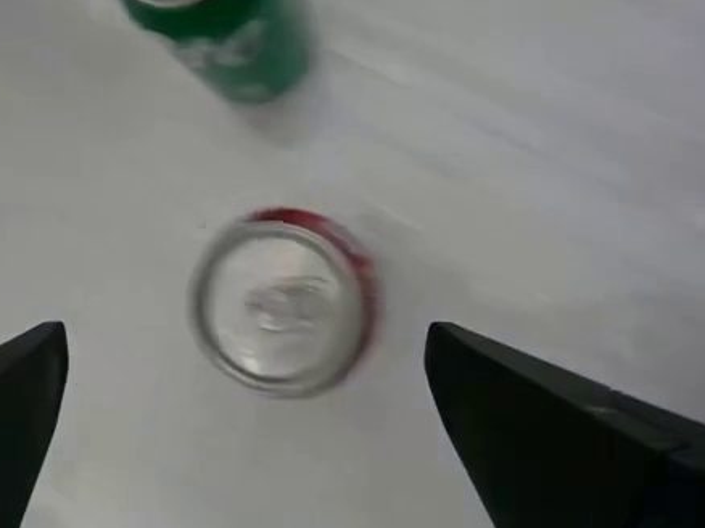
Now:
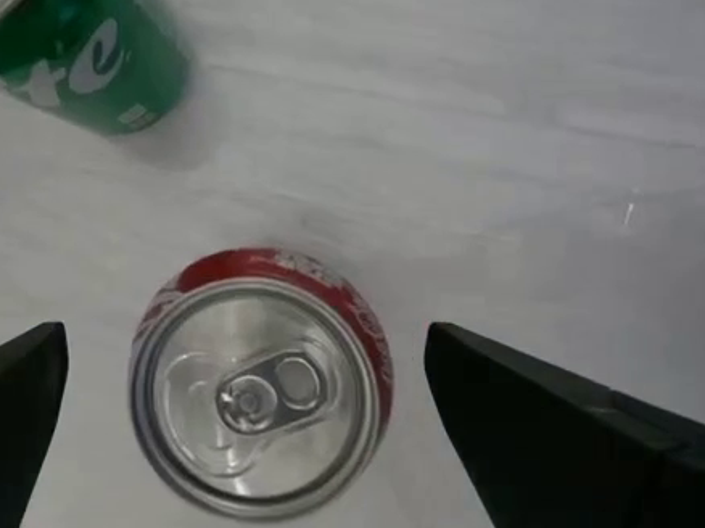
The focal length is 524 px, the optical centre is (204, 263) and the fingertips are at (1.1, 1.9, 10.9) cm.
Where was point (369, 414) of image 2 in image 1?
[351, 343]
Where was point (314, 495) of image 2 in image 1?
[297, 384]
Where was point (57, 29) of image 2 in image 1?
[222, 18]
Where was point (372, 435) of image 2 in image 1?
[349, 357]
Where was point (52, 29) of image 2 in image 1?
[218, 17]
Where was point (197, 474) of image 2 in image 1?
[220, 346]
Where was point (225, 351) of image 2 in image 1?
[268, 271]
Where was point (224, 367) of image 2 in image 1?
[263, 281]
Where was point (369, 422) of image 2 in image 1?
[349, 348]
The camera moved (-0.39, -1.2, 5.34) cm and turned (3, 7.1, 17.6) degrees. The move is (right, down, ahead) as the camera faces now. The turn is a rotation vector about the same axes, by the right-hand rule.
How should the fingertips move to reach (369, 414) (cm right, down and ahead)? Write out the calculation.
Same point in image 1: (351, 343)
Lens distortion: small
With the camera's turn undone = (351, 343) rotated by (-3, -7.1, -17.6) degrees = (306, 331)
Parallax in y = 331 - 414 = -83 px
Pixels from centre = 331 - 263 = 68 px
Depth = (focal length * move down - pixels from centre * move ahead) / parallax = (524 * (-1.2) - 68 * 5.34) / (-83) = (-628.8 - 363.12) / (-83) = -991.92 / (-83) = 12.0 cm
Right of the camera = (x - centre x) * depth / focal length = (369 - 204) * 12.0 / 524 = 3.8 cm
Down from the camera = (y - centre y) * depth / focal length = (414 - 263) * 12.0 / 524 = 3.5 cm
From the fingertips = (right, down, depth) - fingertips = (3.8, 3.5, 12.0) - (1.1, 1.9, 10.9) = (2.7, 1.6, 1.1) cm
Between the fingers? no
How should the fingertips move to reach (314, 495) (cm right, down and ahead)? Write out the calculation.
Same point in image 1: (297, 384)
Lens distortion: small
With the camera's turn undone = (297, 384) rotated by (-3, -7.1, -17.6) degrees = (269, 386)
Parallax in y = 386 - 495 = -109 px
Pixels from centre = 386 - 263 = 123 px
Depth = (focal length * move down - pixels from centre * move ahead) / parallax = (524 * (-1.2) - 123 * 5.34) / (-109) = (-628.8 - 656.82) / (-109) = -1285.62 / (-109) = 11.8 cm
Right of the camera = (x - centre x) * depth / focal length = (314 - 204) * 11.8 / 524 = 2.5 cm
Down from the camera = (y - centre y) * depth / focal length = (495 - 263) * 11.8 / 524 = 5.2 cm
From the fingertips = (right, down, depth) - fingertips = (2.5, 5.2, 11.8) - (1.1, 1.9, 10.9) = (1.4, 3.3, 0.9) cm
Between the fingers? no
